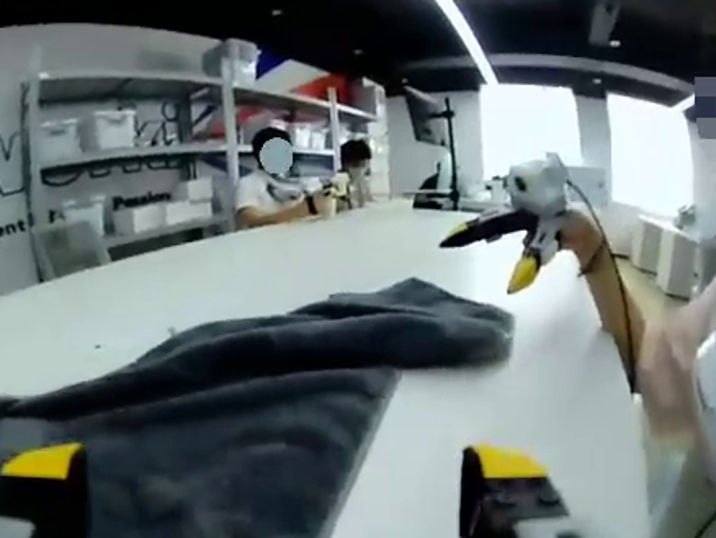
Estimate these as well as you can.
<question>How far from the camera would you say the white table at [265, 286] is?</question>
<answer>~0.574 m</answer>
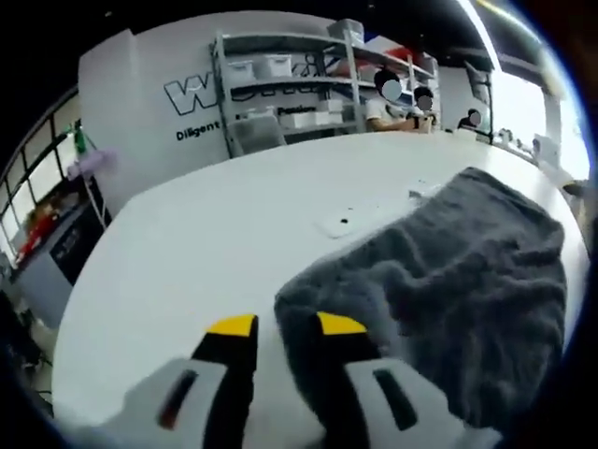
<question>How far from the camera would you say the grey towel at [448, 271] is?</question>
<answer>~0.131 m</answer>
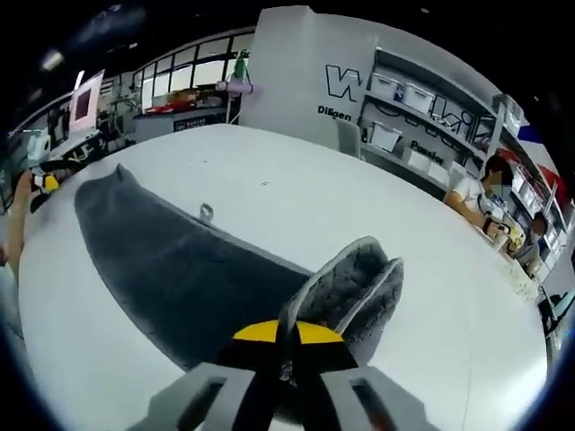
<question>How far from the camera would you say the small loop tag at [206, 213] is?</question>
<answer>~0.289 m</answer>
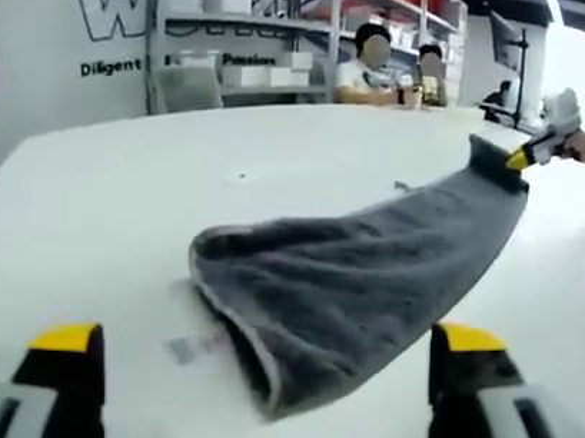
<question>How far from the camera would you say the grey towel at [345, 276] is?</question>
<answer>~0.243 m</answer>
